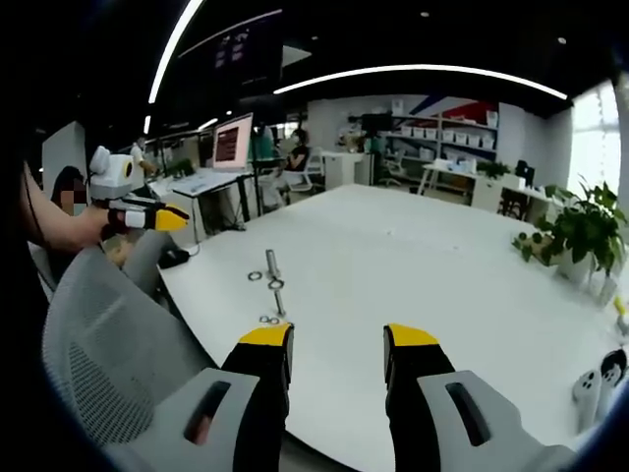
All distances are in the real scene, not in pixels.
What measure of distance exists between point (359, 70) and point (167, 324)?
504.6cm

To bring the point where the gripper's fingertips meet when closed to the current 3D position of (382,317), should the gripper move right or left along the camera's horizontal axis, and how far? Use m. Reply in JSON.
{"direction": "right", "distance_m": 0.084}

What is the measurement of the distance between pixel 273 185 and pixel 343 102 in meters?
4.18

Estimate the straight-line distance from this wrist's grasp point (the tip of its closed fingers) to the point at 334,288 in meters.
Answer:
0.30

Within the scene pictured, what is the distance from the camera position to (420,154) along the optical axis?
4.58 meters

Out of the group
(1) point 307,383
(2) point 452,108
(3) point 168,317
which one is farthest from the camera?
(2) point 452,108

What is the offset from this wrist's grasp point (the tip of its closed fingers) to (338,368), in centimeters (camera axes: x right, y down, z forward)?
(0.1, 13.8, 13.0)

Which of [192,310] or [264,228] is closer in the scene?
[192,310]

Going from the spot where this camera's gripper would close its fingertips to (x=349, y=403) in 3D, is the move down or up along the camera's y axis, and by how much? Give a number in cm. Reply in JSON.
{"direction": "down", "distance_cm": 16.4}

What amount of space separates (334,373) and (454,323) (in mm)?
236

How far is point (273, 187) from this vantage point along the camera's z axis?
2.55m

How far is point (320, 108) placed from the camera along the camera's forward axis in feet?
17.79

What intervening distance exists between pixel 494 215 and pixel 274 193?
7.728 ft

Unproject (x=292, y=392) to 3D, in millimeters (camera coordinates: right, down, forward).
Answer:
(-51, 213, 218)

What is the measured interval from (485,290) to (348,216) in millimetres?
560

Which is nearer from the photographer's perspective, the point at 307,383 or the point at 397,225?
the point at 307,383

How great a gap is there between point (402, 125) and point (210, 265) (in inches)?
216.02

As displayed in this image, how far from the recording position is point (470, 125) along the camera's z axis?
11.553ft

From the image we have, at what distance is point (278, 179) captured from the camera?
259.0cm

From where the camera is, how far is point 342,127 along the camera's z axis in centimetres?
530.8

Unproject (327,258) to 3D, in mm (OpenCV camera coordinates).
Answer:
(-6, 59, 537)

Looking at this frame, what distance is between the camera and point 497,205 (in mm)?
2130

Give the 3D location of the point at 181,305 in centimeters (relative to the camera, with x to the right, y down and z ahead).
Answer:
(-33.0, 15.5, 35.4)

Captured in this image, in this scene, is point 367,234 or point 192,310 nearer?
point 192,310

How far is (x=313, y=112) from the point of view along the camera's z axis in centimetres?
556.5

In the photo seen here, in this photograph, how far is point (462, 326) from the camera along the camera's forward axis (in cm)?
30.0

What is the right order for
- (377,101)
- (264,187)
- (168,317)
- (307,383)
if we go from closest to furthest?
(307,383) < (168,317) < (264,187) < (377,101)
